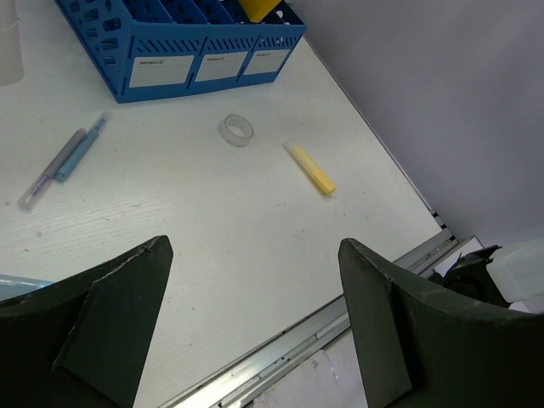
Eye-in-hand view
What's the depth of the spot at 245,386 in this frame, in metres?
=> I'd say 0.356 m.
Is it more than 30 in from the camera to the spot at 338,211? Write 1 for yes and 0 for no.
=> 0
